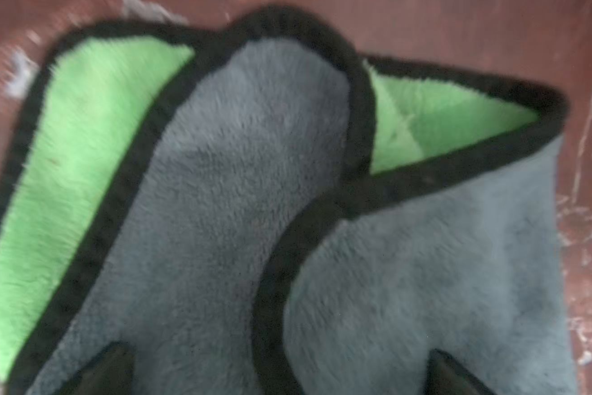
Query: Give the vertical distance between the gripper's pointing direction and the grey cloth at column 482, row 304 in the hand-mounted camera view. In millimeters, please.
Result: up 20 millimeters
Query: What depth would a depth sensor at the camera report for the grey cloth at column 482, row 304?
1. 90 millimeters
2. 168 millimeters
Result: 1. 90 millimeters
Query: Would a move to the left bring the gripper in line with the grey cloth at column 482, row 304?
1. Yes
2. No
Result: 2. No
